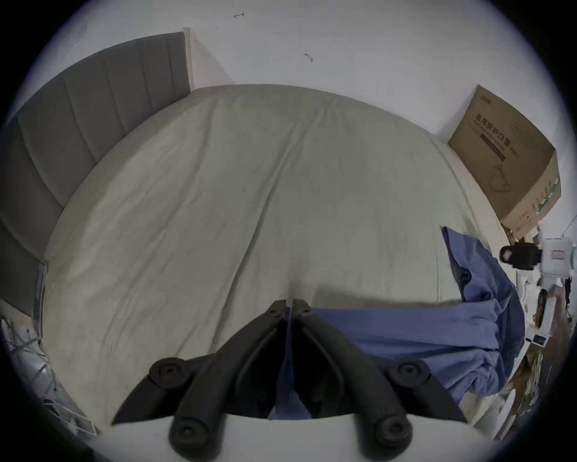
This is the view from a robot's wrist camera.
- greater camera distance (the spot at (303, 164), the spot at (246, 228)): the spot at (303, 164)
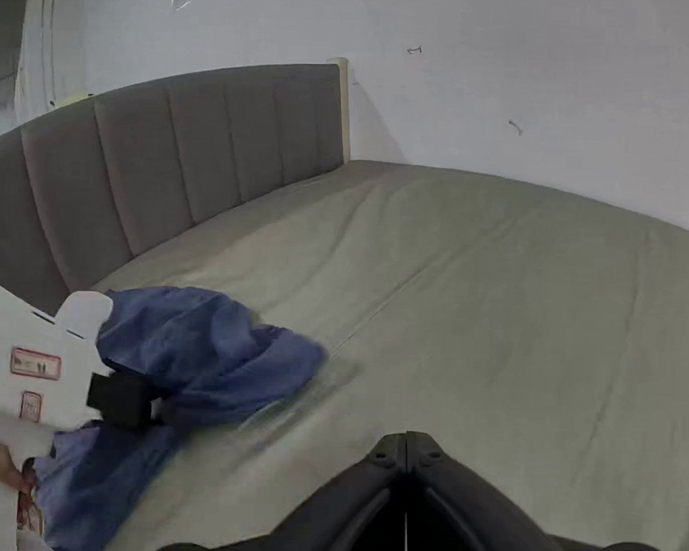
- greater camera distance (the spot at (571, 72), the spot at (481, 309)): the spot at (571, 72)
